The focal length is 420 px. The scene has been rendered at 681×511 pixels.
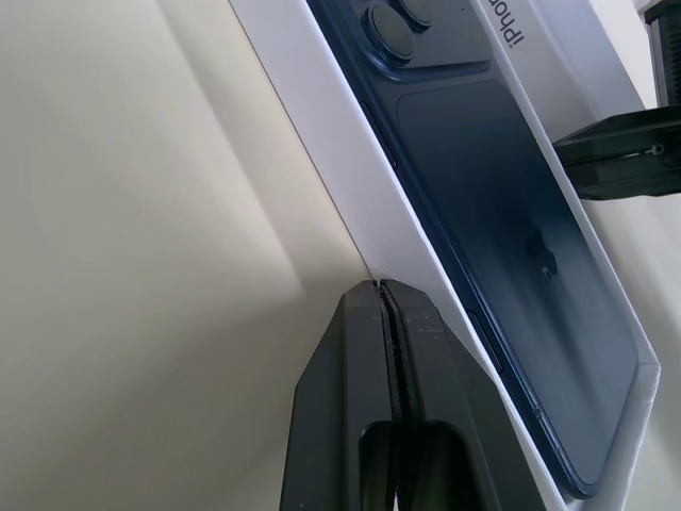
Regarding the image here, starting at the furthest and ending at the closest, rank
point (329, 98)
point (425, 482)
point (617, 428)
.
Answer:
point (617, 428) → point (329, 98) → point (425, 482)

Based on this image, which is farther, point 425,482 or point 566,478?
point 566,478

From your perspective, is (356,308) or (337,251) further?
(337,251)

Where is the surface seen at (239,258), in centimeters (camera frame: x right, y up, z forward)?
(-2.1, 0.0, 8.9)

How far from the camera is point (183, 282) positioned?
0.260 ft

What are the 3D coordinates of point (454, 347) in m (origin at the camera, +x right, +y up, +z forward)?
(0.020, -0.016, 0.072)

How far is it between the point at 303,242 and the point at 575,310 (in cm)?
8.4

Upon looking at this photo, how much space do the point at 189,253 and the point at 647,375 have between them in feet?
0.519

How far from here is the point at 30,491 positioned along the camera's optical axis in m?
0.060

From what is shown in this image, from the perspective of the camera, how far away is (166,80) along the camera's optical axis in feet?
0.294

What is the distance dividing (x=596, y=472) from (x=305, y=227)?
94 millimetres

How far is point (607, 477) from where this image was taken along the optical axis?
0.105 meters

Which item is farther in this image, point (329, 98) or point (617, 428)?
point (617, 428)

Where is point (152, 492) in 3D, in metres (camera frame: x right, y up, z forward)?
(-0.031, -0.039, 0.068)

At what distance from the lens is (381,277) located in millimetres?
101

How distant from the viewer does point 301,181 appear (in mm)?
101

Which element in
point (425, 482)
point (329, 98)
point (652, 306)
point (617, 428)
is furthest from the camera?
point (652, 306)

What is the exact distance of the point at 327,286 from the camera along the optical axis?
0.315ft

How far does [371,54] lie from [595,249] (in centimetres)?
10.7

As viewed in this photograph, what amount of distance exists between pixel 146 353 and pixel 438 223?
6.5 cm

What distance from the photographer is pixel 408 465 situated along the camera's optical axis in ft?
0.200

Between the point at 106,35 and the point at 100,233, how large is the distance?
0.043 m

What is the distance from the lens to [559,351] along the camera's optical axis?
108 millimetres
